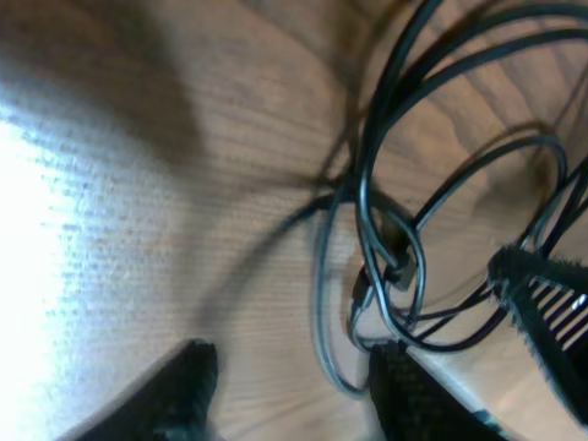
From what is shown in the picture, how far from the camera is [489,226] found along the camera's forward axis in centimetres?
23.4

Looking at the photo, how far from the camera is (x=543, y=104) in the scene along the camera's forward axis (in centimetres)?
17.7

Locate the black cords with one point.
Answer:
[365,184]

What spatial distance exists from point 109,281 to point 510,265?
0.551ft

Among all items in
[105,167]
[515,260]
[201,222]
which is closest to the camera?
[105,167]

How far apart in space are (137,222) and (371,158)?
0.077 m

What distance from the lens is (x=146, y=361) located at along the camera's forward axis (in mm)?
155

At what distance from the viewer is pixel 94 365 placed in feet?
0.464

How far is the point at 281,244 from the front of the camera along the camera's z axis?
0.488 feet

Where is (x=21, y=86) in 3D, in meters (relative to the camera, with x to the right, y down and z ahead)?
(-0.053, -0.026, 0.077)

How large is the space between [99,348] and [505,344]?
494 mm

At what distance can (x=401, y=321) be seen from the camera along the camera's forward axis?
245 mm

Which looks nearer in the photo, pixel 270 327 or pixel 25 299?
pixel 25 299

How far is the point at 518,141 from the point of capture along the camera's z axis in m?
0.185

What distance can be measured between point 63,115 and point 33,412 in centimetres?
11.7

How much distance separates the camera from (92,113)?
8.7 cm

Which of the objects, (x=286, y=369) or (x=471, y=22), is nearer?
(x=471, y=22)

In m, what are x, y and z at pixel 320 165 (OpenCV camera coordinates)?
(0.009, -0.018, 0.132)
